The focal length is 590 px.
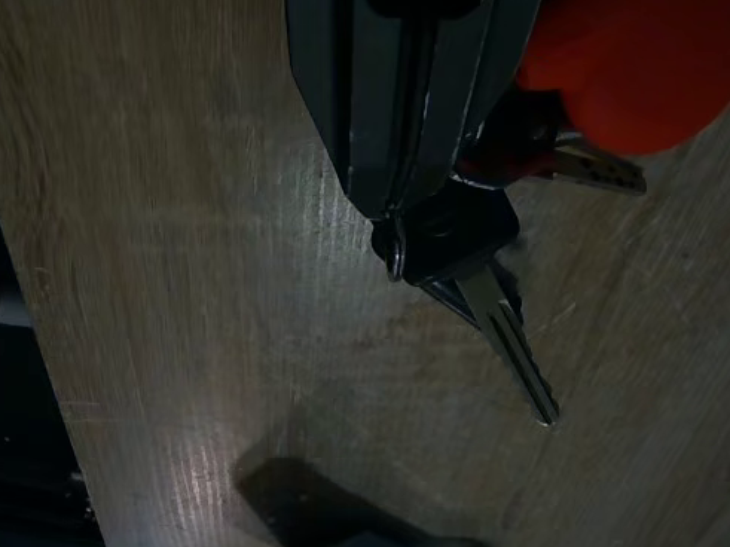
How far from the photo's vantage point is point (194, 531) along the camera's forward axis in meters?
0.257

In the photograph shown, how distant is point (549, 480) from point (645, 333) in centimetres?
8.5

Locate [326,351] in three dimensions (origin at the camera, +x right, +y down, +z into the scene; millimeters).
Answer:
(-13, 25, 192)

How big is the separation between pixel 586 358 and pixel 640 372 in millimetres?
23

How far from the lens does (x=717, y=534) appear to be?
0.290 m

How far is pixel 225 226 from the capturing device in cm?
15.9

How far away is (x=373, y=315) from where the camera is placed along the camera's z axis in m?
0.185

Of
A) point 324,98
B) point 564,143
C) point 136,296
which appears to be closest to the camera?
point 324,98

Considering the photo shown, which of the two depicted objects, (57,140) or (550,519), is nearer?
(57,140)

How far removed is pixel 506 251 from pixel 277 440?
0.365 ft

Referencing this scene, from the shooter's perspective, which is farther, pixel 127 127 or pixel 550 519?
pixel 550 519

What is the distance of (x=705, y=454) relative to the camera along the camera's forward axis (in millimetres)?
245

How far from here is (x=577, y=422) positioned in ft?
0.746

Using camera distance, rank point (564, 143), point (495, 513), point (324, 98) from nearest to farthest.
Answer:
point (324, 98) < point (564, 143) < point (495, 513)

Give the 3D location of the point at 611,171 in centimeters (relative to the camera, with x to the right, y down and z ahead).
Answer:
(6.3, -2.6, 15.3)

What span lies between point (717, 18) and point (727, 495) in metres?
0.233

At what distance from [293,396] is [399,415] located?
4.0cm

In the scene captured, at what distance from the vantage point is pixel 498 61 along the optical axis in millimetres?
72

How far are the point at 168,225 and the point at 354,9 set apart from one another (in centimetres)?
10.7

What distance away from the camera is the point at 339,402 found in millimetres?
209

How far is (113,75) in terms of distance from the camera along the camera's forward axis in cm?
13.1

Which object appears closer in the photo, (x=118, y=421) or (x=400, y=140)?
(x=400, y=140)

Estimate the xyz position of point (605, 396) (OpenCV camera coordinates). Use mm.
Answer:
(88, 45, 219)
